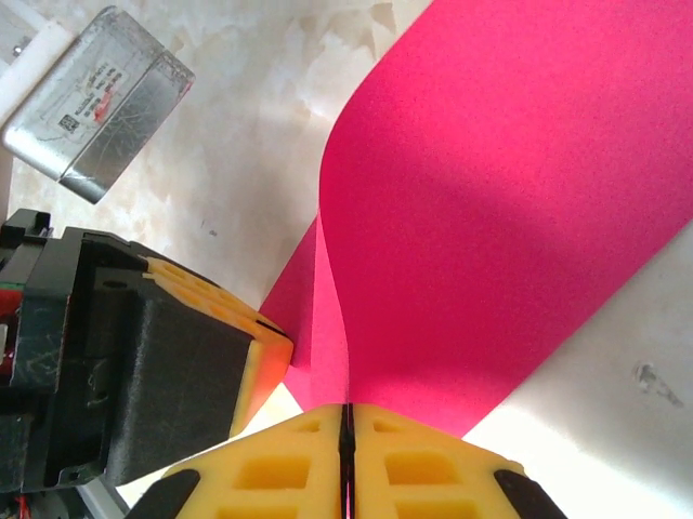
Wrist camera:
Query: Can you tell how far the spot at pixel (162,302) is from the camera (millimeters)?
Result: about 114 millimeters
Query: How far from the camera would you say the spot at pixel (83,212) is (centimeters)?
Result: about 29.3 centimeters
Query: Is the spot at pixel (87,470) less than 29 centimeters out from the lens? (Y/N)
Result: Y
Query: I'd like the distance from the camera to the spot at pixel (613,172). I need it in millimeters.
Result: about 109 millimeters
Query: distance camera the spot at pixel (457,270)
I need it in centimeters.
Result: about 13.2 centimeters
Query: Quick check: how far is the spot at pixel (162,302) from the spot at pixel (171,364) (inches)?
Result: about 0.8 inches
